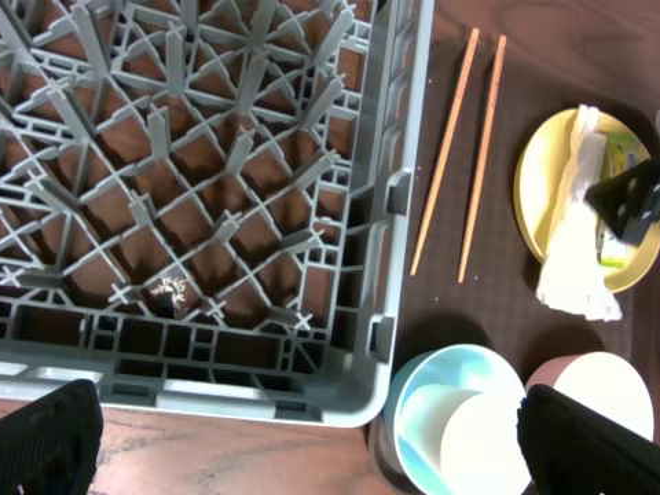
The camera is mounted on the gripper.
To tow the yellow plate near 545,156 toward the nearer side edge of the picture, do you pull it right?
Yes

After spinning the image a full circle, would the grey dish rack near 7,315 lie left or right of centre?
Left

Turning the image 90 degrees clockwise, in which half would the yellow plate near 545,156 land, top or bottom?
Bottom

